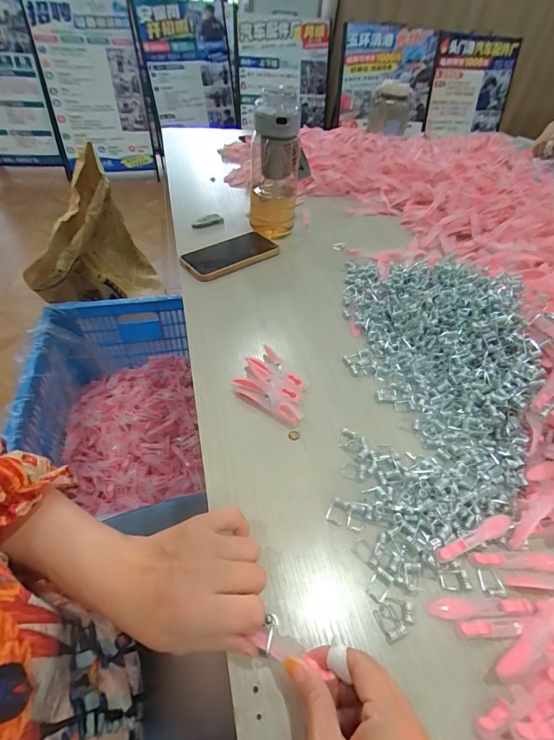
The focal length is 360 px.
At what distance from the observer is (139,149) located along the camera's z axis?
236.7cm

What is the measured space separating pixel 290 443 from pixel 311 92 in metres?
2.652

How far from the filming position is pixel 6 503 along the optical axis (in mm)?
290

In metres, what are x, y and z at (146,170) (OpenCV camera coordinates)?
(-0.908, -1.387, 2.479)

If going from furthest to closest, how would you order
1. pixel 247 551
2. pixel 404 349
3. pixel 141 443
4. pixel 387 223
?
pixel 141 443 → pixel 387 223 → pixel 404 349 → pixel 247 551

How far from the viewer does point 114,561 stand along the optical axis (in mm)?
261

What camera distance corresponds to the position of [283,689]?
239 millimetres

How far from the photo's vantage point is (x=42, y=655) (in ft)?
0.744

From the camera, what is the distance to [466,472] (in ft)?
1.144

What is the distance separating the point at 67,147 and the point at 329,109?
1661mm

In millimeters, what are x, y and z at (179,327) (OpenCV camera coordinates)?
(-306, -135, 1121)

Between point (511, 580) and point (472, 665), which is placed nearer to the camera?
point (472, 665)

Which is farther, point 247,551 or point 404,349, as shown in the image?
point 404,349

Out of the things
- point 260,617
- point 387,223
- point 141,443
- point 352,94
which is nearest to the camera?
point 260,617

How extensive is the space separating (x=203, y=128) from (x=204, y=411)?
975mm

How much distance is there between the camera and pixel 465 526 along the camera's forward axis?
31.2 cm

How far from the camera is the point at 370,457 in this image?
352 millimetres

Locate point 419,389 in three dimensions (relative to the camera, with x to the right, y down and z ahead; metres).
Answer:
(0.165, 0.023, 0.413)

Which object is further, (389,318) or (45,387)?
(45,387)

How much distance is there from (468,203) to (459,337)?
0.398m

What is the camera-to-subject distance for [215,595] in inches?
9.22

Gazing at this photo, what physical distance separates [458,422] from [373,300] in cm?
20.6

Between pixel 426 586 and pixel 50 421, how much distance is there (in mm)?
912
